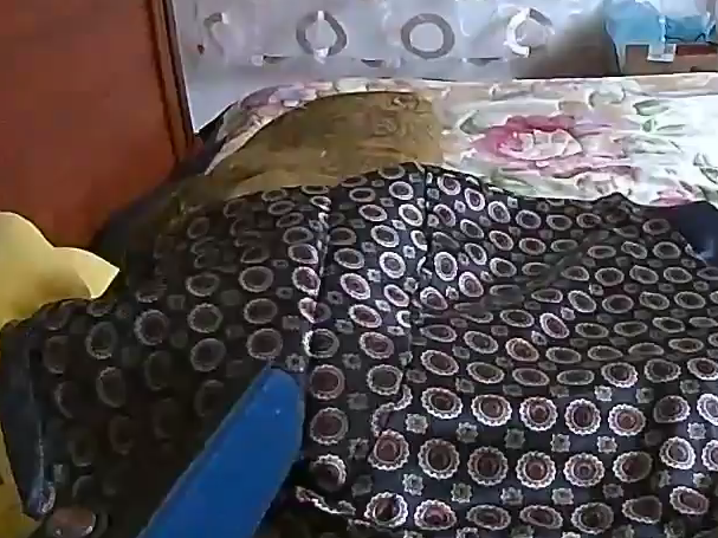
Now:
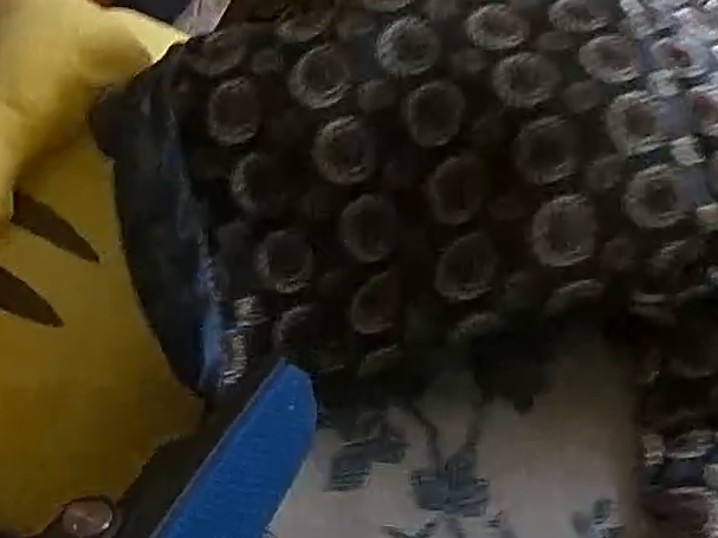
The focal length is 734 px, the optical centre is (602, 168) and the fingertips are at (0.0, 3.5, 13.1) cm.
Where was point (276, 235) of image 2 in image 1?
[77, 431]
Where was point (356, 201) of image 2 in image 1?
[116, 417]
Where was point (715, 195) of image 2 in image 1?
[307, 439]
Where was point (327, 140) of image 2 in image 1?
[102, 379]
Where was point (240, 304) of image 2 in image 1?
[55, 468]
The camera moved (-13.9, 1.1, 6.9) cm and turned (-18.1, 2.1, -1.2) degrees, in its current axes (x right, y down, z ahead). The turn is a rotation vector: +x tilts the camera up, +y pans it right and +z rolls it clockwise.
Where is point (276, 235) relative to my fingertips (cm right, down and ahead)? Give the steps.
Same point in image 1: (77, 431)
Lens distortion: too large to triangulate
Depth ≈ 16.3 cm
Right of the camera ≈ -7.8 cm
Down from the camera ≈ 1.6 cm
Offset = (right, down, depth) − fingertips = (-7.8, 1.6, 16.3) − (0.0, 3.5, 13.1) = (-7.8, -1.9, 3.2) cm
Between the fingers? no
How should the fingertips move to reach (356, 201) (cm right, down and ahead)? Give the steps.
Same point in image 1: (116, 417)
Lens distortion: too large to triangulate
Depth ≈ 16.7 cm
Right of the camera ≈ -5.8 cm
Down from the camera ≈ 0.8 cm
Offset = (right, down, depth) − fingertips = (-5.8, 0.8, 16.7) − (0.0, 3.5, 13.1) = (-5.8, -2.7, 3.6) cm
Between the fingers? no
